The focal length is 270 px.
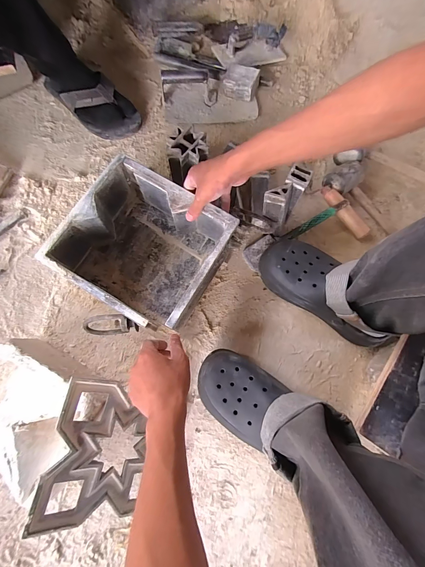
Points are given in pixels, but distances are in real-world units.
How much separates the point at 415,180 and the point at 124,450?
0.870 metres

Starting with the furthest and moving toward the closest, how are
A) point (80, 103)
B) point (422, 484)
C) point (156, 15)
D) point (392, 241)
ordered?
point (156, 15), point (80, 103), point (392, 241), point (422, 484)

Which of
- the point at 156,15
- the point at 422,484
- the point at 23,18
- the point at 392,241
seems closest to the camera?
the point at 422,484

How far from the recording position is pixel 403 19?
80.2 centimetres

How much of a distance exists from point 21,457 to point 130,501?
0.180 meters

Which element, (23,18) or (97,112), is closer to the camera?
(23,18)

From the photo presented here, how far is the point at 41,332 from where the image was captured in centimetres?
53.7

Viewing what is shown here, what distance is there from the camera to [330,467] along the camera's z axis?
20.3 centimetres

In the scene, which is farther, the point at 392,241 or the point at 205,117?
the point at 205,117

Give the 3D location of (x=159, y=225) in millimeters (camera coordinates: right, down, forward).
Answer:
(-112, -124, 579)

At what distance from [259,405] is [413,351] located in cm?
27.8

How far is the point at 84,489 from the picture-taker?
0.402 metres

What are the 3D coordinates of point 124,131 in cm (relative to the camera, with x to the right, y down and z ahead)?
(-19.9, -34.5, 61.8)

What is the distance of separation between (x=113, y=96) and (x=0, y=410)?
64.9cm

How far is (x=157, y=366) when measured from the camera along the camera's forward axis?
1.182 ft

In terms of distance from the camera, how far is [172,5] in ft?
2.206

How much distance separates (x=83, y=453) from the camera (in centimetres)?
39.3

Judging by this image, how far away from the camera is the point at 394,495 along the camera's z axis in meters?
0.198

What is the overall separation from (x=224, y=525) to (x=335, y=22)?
117.7 centimetres

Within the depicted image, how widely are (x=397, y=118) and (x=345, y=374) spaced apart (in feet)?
1.395

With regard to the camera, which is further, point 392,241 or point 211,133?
point 211,133

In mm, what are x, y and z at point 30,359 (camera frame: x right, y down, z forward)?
(-287, 120, 429)

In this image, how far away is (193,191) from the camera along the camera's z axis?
475mm
